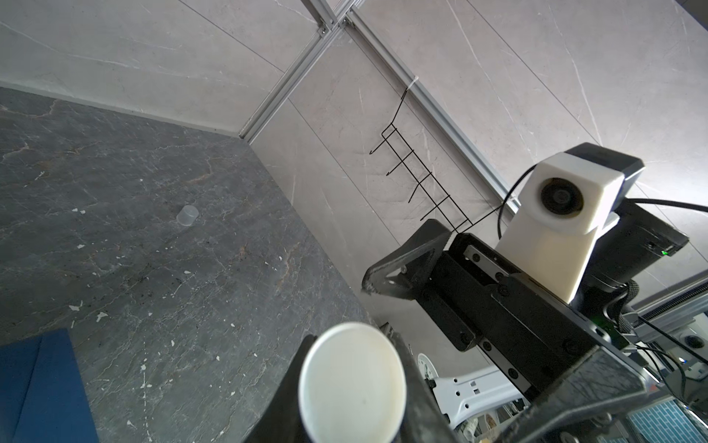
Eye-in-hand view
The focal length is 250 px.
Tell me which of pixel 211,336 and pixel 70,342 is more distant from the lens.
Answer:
pixel 211,336
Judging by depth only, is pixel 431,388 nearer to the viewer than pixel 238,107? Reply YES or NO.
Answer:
YES
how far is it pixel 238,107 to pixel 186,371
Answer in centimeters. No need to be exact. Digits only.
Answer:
64
